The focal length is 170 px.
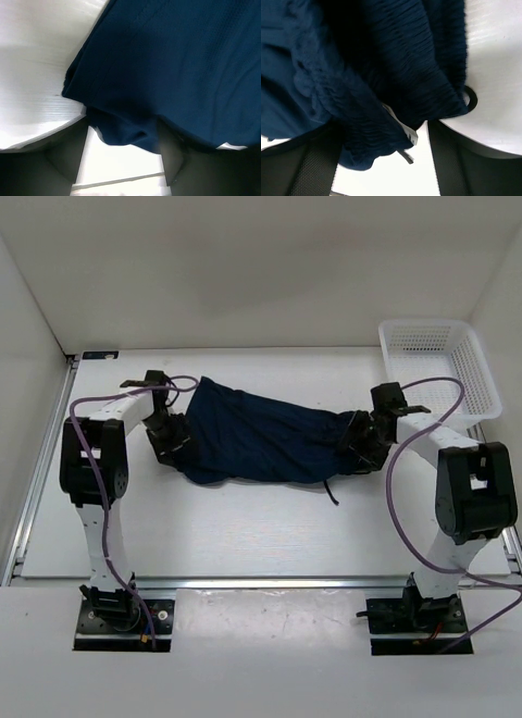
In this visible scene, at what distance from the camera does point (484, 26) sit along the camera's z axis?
109 mm

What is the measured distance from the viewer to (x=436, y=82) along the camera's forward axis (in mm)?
119

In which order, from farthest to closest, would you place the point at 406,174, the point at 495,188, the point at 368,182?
the point at 368,182, the point at 406,174, the point at 495,188

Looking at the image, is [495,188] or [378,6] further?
[378,6]

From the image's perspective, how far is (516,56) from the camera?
0.367ft

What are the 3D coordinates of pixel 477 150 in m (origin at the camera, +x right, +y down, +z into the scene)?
(0.038, 0.023, 0.074)

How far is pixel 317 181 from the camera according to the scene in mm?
94

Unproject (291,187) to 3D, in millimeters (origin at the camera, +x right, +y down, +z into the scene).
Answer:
(-41, 37, 71)

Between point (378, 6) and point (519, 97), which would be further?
point (519, 97)

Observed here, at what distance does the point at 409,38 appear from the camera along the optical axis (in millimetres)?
107

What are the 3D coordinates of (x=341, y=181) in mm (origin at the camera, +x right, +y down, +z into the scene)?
(-116, 193, 393)

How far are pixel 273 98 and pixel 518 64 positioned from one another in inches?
9.95

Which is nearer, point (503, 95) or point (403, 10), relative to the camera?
point (403, 10)

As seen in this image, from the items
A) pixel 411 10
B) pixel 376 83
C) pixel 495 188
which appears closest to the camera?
pixel 495 188

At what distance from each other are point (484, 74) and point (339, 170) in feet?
1.093

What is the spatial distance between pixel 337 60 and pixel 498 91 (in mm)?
119

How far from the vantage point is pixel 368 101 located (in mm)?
111

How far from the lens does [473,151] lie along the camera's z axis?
7.2 centimetres

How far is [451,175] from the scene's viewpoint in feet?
0.291

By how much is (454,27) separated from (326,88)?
0.093m

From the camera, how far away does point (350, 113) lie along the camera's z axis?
0.117 meters

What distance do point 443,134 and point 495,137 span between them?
85 mm

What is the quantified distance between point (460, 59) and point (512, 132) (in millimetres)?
85
